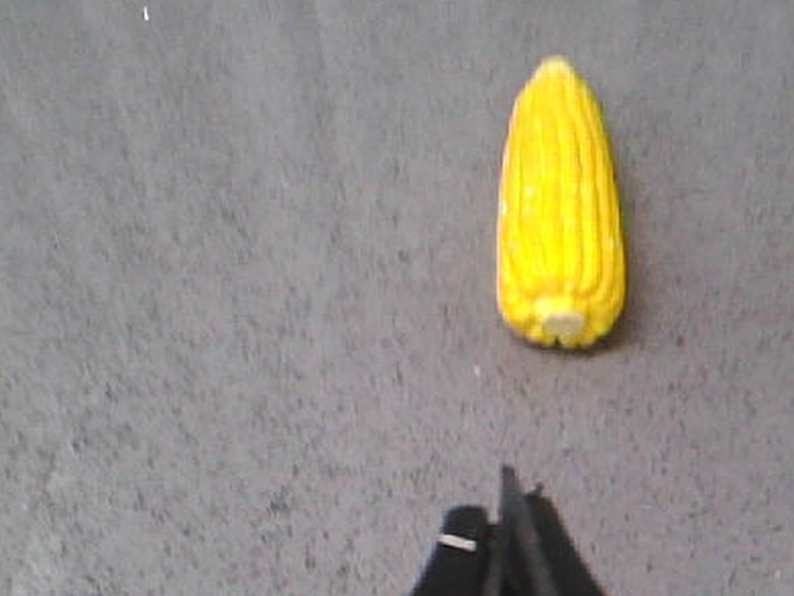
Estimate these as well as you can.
What's the range from the camera to the corn at (558, 212)? -> About 40cm
In the real world, how wide is the corn at (558, 212)? -> About 5cm
